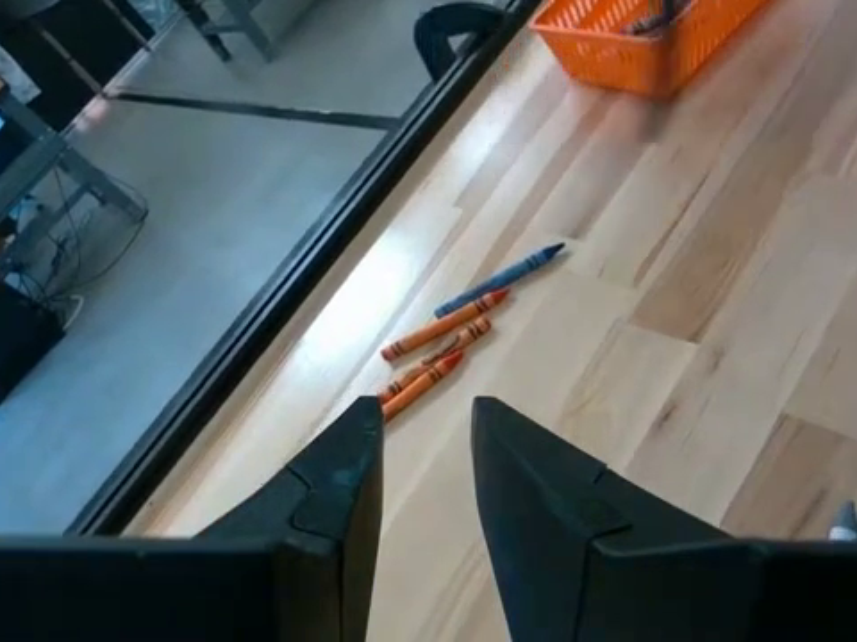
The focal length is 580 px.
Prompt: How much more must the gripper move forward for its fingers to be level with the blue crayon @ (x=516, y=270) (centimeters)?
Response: 25.9 cm

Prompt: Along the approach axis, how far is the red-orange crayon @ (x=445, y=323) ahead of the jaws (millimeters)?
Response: 251 mm

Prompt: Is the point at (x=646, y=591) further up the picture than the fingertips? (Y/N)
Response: N

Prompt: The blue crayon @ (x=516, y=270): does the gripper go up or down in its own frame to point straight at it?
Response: Down

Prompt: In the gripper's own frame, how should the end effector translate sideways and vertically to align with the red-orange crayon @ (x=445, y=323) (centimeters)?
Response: Right by 3.0 cm, then down by 6.9 cm

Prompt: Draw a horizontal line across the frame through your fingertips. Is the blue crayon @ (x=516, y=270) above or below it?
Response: Above

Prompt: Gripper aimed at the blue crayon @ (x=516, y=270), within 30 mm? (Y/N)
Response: N

